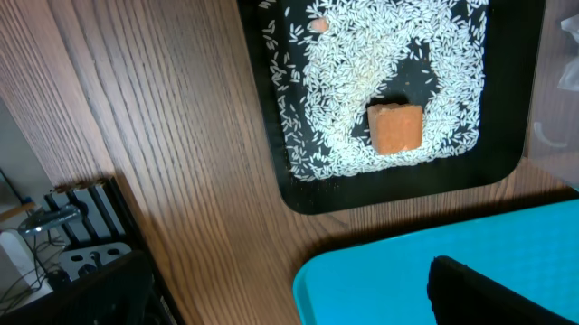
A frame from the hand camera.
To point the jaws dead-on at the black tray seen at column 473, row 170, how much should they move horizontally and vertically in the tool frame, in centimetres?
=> Right by 16.5 centimetres; down by 4.9 centimetres.
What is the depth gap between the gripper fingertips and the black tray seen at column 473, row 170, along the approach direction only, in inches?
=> 6.4 inches.
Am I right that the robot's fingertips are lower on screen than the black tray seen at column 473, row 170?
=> Yes.
